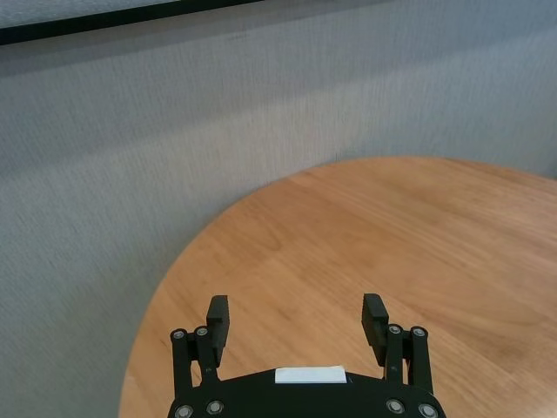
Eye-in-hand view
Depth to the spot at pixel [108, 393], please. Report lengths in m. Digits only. 0.600
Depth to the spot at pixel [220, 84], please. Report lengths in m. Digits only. 0.401
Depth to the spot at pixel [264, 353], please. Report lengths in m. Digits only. 0.306
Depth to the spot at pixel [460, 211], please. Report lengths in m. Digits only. 0.428
